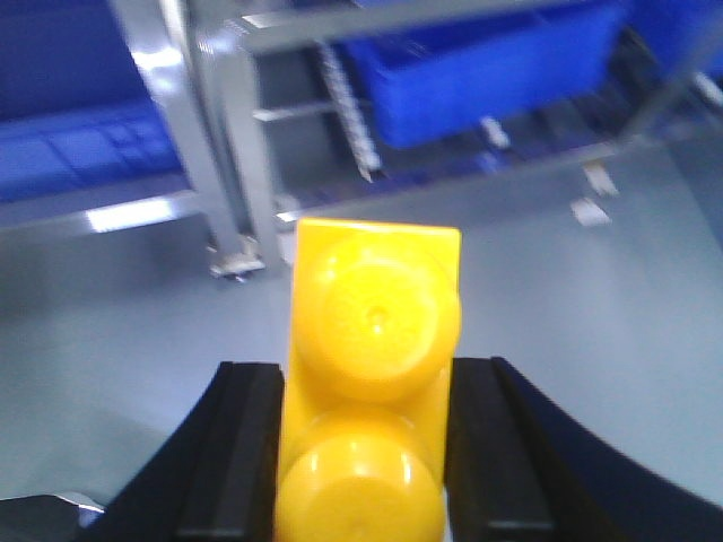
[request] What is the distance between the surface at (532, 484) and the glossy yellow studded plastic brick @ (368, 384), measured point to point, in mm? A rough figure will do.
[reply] 29
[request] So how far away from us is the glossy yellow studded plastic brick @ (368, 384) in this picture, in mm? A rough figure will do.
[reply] 96
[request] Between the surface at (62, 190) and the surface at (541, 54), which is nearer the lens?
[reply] surface at (62, 190)
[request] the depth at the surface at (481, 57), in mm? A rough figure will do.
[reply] 894
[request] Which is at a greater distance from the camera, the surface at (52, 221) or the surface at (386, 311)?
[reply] surface at (52, 221)
